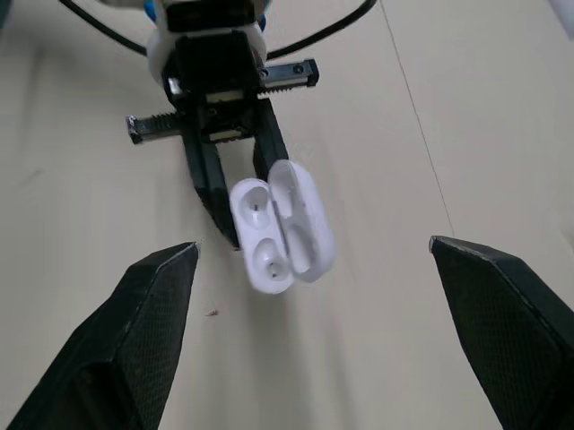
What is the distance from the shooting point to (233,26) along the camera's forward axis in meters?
0.160

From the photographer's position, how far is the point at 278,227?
5.38 inches

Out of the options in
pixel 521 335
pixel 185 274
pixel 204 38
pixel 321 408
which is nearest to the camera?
pixel 521 335

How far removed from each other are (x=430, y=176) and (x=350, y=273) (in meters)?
0.159

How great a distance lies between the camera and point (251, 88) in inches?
6.51

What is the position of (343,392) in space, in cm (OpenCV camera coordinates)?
(3.8, 12.4, 24.6)

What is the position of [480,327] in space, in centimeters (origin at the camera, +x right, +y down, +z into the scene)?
(4.2, 2.5, 7.7)

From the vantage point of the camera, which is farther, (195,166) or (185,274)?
(195,166)

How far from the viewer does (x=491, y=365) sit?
0.073 m

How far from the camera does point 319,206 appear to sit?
12.9 cm

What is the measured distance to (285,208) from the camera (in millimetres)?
135

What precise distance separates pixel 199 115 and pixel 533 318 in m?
0.154

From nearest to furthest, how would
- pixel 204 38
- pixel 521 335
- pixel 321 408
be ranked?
1. pixel 521 335
2. pixel 204 38
3. pixel 321 408

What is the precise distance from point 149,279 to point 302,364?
0.198 meters

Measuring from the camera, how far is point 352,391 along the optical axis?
0.248m

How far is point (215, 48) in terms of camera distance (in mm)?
159

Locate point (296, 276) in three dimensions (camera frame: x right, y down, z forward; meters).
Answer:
(0.003, 0.022, 0.130)

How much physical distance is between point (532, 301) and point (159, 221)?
232mm

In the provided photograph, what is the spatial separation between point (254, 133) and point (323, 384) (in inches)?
6.95

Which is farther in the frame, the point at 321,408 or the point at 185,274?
the point at 321,408

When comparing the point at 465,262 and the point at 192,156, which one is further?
the point at 192,156

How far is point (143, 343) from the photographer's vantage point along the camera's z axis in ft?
0.214

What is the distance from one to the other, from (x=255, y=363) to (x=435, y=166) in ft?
0.927
